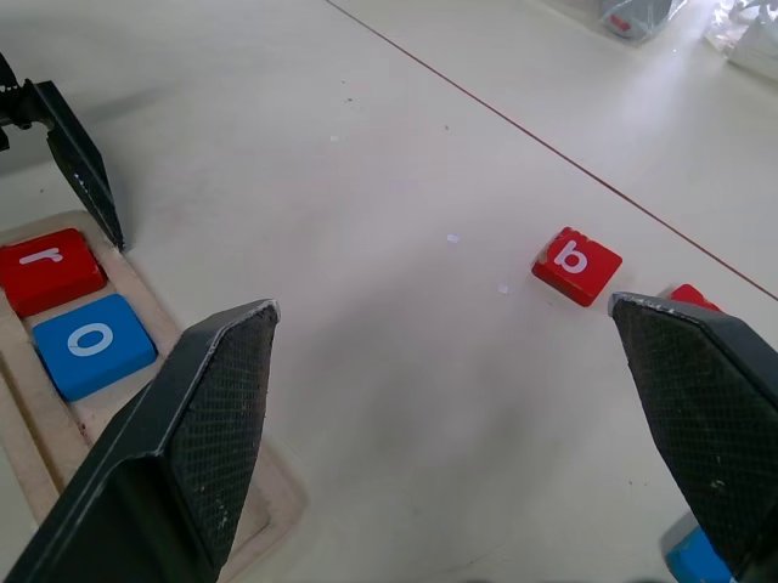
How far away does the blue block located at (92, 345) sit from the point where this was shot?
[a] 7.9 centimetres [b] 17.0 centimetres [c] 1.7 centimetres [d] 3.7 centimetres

b

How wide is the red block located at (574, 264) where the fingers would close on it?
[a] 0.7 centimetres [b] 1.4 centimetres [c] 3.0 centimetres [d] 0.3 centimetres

c

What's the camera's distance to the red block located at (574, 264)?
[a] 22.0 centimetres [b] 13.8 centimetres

a

